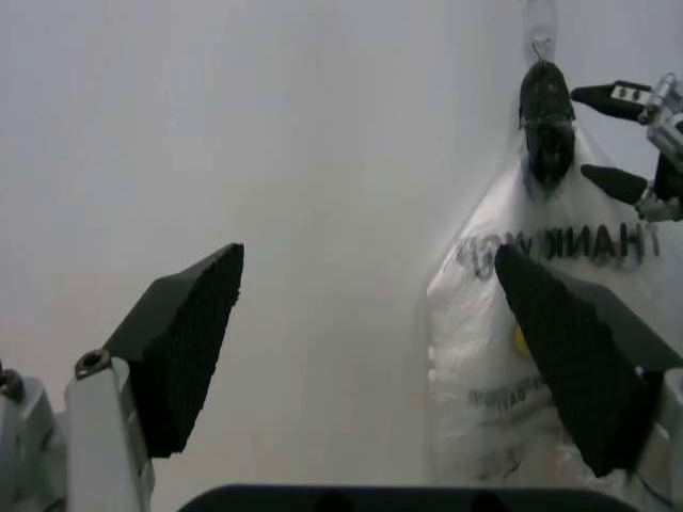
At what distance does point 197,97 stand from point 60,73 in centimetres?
18.9

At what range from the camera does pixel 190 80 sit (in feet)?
1.509

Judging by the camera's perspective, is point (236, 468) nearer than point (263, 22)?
No

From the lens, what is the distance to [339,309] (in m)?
0.492

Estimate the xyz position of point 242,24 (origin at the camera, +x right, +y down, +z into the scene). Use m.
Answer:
(-0.128, -0.226, 0.449)

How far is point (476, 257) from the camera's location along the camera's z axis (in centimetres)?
44.2

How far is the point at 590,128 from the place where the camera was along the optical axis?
451 mm

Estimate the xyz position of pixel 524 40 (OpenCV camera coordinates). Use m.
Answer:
(0.235, -0.207, 0.442)

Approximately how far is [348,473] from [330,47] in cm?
45.5

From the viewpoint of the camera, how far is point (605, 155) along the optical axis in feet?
1.491

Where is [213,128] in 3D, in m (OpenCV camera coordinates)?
(-0.171, -0.129, 0.467)

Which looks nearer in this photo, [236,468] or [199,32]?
[199,32]

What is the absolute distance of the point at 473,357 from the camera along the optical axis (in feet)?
1.450

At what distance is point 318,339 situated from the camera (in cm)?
49.8

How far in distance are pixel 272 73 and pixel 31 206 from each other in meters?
0.375

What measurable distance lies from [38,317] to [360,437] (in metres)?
0.496

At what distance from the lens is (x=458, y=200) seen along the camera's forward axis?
46.8cm

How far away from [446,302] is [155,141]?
1.398 ft

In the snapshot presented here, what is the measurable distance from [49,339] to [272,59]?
17.90 inches

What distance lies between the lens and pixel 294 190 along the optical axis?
1.555 ft
